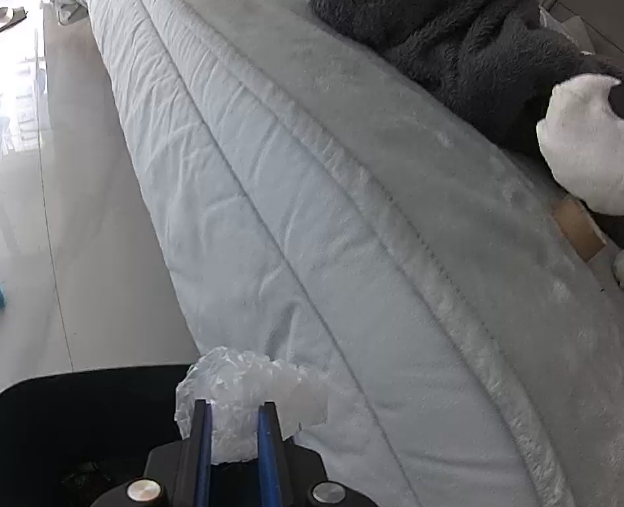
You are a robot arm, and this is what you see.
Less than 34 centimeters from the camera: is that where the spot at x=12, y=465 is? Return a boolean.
True
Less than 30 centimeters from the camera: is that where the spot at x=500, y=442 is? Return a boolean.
True
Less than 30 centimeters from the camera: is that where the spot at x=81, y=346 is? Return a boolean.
False
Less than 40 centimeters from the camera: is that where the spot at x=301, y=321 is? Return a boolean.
True
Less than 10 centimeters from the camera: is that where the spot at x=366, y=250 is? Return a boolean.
False
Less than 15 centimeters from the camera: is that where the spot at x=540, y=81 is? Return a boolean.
False
